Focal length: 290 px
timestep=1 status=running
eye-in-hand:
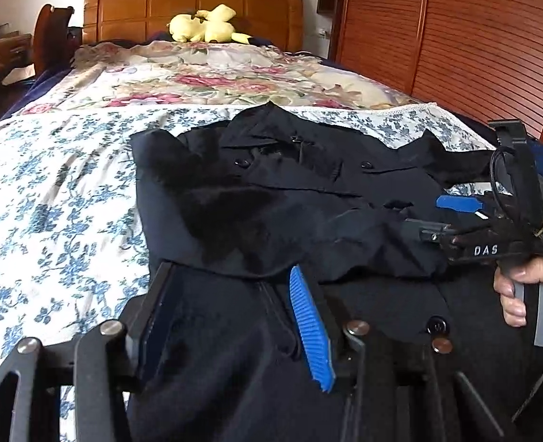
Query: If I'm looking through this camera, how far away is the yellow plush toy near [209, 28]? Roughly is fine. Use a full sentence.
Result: Looking through the camera, the yellow plush toy near [209, 28] is about 54 inches away.
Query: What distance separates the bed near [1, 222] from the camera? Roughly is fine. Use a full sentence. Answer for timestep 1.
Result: Along the camera's viewing axis, the bed near [1, 222] is 10 inches out.
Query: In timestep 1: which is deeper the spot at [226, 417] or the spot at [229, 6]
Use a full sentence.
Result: Of the spot at [226, 417] and the spot at [229, 6], the more distant from the viewpoint is the spot at [229, 6].
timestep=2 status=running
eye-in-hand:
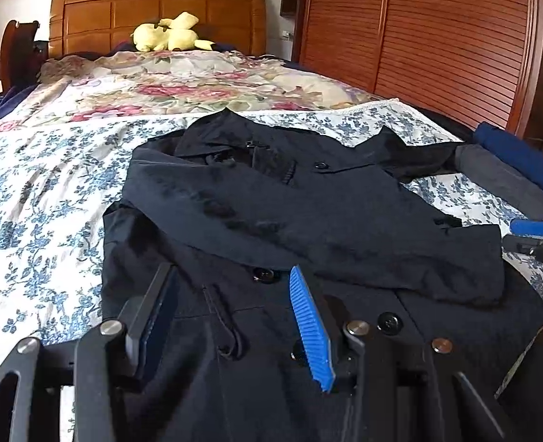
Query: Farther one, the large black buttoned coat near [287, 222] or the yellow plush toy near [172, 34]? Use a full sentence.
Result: Out of the large black buttoned coat near [287, 222] and the yellow plush toy near [172, 34], the one further from the camera is the yellow plush toy.
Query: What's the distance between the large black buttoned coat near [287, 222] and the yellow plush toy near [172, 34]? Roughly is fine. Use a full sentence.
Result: The distance separating the large black buttoned coat near [287, 222] and the yellow plush toy near [172, 34] is roughly 62 inches.
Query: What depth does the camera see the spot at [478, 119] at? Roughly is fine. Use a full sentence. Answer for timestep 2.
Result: The spot at [478, 119] is at a depth of 30 inches.
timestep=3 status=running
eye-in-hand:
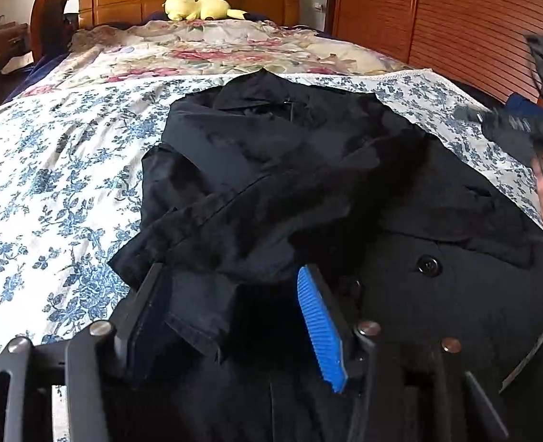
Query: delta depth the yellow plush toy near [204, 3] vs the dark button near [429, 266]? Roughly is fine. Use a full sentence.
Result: The distance from the camera to the yellow plush toy near [204, 3] exceeds that to the dark button near [429, 266] by 42 inches.
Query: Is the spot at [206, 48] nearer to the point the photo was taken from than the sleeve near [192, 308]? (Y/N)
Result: N
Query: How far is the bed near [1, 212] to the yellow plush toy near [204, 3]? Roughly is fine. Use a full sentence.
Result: From the bed near [1, 212] to the yellow plush toy near [204, 3] it is 64 inches.
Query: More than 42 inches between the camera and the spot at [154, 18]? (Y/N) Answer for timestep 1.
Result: Y
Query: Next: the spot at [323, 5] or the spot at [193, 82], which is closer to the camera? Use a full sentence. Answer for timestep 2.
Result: In the comparison between the spot at [323, 5] and the spot at [193, 82], the closer to the camera is the spot at [193, 82].
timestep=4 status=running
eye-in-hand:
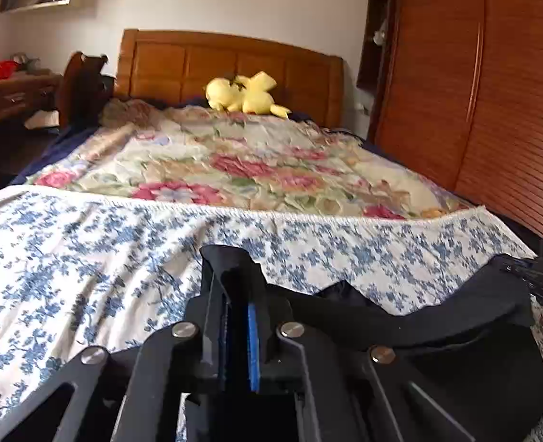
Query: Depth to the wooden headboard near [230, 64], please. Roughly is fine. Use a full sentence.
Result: The distance from the camera to the wooden headboard near [230, 64] is 61 inches.
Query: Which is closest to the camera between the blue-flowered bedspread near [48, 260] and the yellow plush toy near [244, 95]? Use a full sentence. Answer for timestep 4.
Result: Between the blue-flowered bedspread near [48, 260] and the yellow plush toy near [244, 95], the one more in the foreground is the blue-flowered bedspread.
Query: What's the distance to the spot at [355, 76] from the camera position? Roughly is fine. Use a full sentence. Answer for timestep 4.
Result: The distance between the lens and the spot at [355, 76] is 74 inches.
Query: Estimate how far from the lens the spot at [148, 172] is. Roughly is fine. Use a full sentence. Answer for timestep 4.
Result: The distance between the lens and the spot at [148, 172] is 29 inches.
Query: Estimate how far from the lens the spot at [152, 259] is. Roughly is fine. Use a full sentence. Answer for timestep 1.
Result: The spot at [152, 259] is at a depth of 10 inches.
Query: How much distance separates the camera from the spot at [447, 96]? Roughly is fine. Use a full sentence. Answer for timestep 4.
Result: The estimated depth of the spot at [447, 96] from the camera is 42 inches.
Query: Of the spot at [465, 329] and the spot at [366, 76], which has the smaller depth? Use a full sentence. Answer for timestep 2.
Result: Checking the spot at [465, 329] against the spot at [366, 76], the one with less depth is the spot at [465, 329].
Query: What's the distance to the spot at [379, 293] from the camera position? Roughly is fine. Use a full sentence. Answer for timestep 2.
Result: Seen from the camera, the spot at [379, 293] lies at a depth of 11 inches.
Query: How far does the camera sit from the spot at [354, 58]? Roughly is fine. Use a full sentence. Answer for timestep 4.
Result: The spot at [354, 58] lies at roughly 71 inches from the camera.
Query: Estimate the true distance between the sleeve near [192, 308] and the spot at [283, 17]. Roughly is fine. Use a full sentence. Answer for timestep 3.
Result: distance from the sleeve near [192, 308] to the spot at [283, 17] is roughly 80 inches
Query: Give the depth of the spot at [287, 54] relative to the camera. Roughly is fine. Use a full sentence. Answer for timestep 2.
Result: The spot at [287, 54] appears at a camera distance of 78 inches.
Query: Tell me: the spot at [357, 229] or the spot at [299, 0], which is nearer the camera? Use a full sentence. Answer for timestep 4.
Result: Between the spot at [357, 229] and the spot at [299, 0], the one that comes first in depth is the spot at [357, 229].
